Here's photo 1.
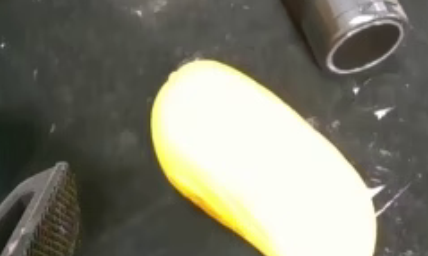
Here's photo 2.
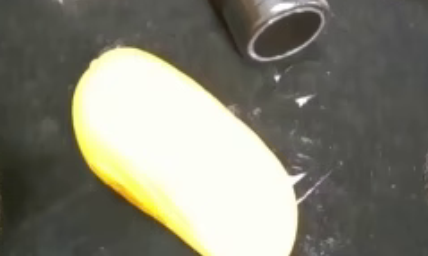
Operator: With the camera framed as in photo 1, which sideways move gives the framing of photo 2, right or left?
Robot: right
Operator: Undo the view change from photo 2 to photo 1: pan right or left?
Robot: right
